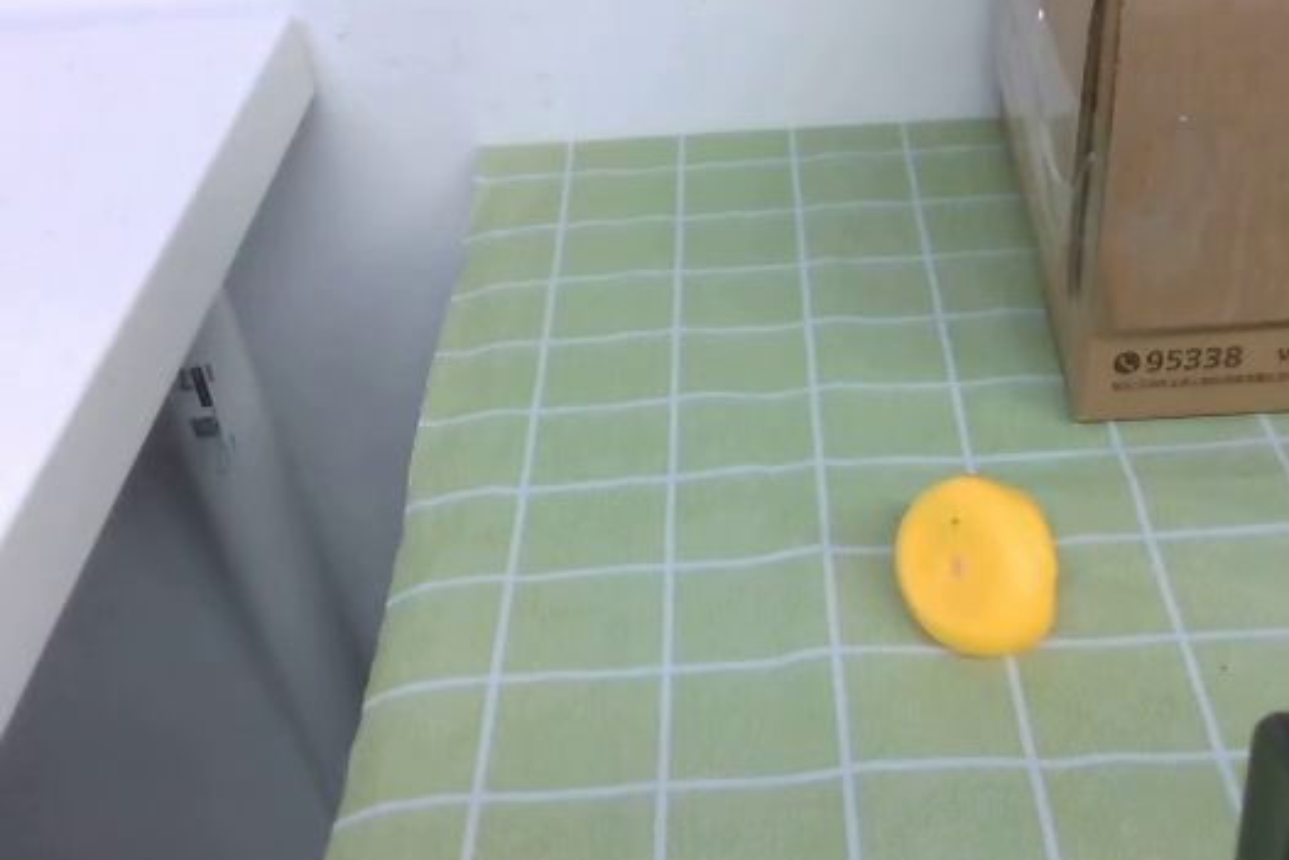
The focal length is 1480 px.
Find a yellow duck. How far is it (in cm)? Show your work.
Position in the image: (979, 564)
Edges: (976, 476), (976, 655)
Span in the image = 655 - 476 = 179 px
Real span ~ 5.2 cm
Depth = focal length * real span / span in the image = 1480 * 5.2 / 179 = 43.0 cm
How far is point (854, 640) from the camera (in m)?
0.434
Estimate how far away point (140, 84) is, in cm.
63.0
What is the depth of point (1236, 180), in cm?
42.8
